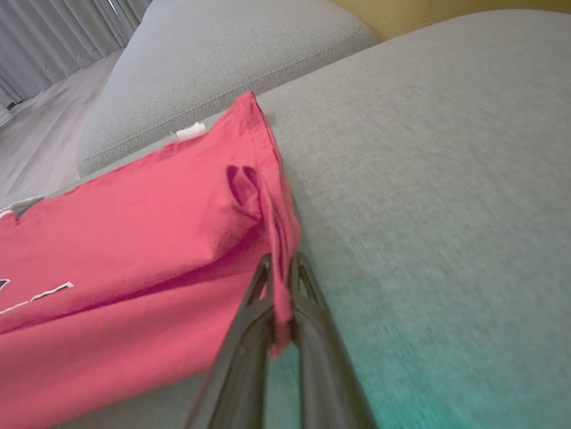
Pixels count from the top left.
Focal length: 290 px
How much further away from here is point <565, 145> than point <443, 244>? Answer in centimeters. Roughly is fine. Just the number.
=> 2
Tell me by how much point <109, 108> is farther from the camera than point <516, 37>. Answer in centimeters. Roughly is fine. Just the number.
=> 27
How far is point <456, 125> from me, looking through this camera? Answer in centimeters. Roughly is fine. Just the number.
=> 19
Quick one: point <35, 102> or point <501, 154>, which is farther out from the camera?
=> point <35, 102>
